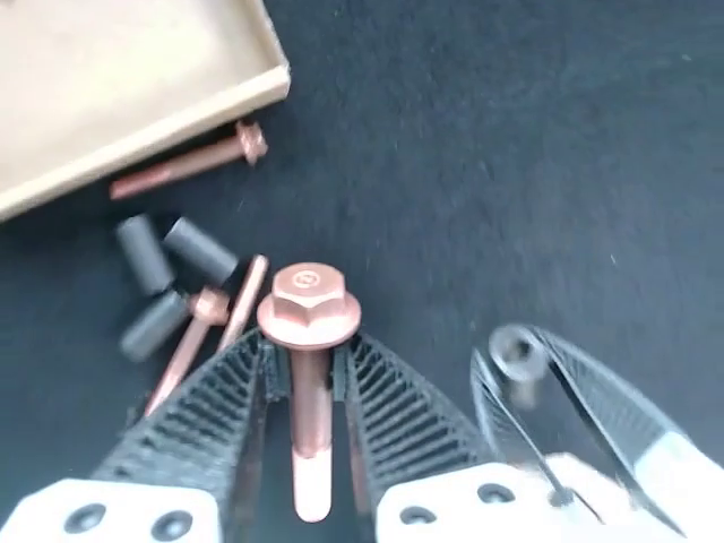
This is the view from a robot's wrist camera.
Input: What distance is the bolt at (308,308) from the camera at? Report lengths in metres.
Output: 0.118
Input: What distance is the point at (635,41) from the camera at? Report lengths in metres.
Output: 0.275
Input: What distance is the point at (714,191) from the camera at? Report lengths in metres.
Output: 0.294
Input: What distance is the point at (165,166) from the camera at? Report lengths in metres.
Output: 0.240
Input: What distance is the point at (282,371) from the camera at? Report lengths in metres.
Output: 0.126
